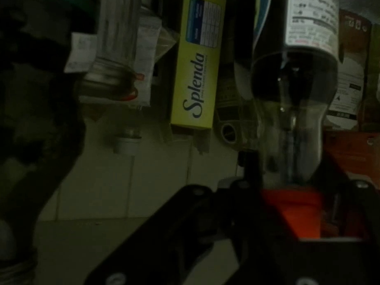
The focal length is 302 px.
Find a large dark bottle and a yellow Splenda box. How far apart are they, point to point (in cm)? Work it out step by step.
Large dark bottle: pixel (9, 124), depth ≈ 10.9 cm
Yellow Splenda box: pixel (198, 62), depth ≈ 32.1 cm
Difference across the image ≈ 8.9 cm
Depth difference = 32.1 - 10.9 = 21.2 cm
Distance = √(difference across the image² + depth difference²) = √(8.9² + 21.2²) = 23.0 cm
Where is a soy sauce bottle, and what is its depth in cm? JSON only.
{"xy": [293, 79], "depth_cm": 14.3}
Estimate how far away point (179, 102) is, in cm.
31.4
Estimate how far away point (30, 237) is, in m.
0.125
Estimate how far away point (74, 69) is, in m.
0.122
